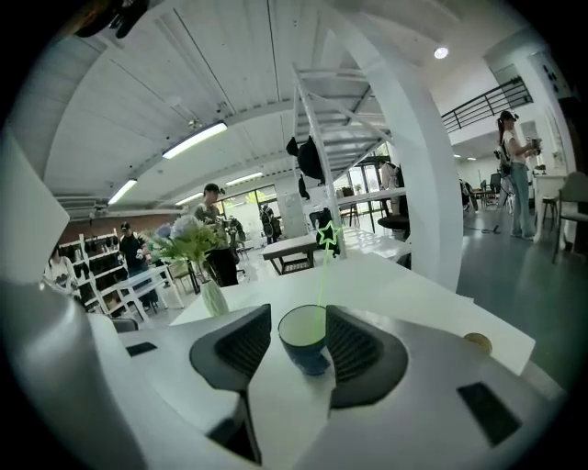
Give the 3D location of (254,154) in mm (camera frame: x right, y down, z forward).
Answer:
(-1308, -2570, 3962)

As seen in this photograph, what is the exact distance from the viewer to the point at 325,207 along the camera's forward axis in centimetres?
82.6

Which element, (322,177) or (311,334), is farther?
(322,177)

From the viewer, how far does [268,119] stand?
247.4cm

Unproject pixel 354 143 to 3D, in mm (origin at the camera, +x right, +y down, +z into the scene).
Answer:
(498, -789, 1016)

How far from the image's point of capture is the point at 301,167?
2.558 feet

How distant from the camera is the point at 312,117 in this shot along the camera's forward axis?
0.677 metres

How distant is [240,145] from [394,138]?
12.327 ft

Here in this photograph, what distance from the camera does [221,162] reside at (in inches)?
149.70

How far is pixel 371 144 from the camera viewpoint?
107.8 centimetres

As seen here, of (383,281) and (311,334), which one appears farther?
(383,281)

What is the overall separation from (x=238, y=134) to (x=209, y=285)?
11.850 ft

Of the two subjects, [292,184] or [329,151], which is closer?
[329,151]

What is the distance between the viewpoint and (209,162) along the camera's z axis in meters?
3.439

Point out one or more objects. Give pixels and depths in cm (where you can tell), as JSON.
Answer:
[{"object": "thin green star stick", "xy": [324, 266]}, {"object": "cup", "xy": [304, 337], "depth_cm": 16.0}]

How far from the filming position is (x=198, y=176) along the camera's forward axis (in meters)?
4.096

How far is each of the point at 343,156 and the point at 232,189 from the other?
444.8 cm

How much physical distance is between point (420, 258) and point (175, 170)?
5.268m
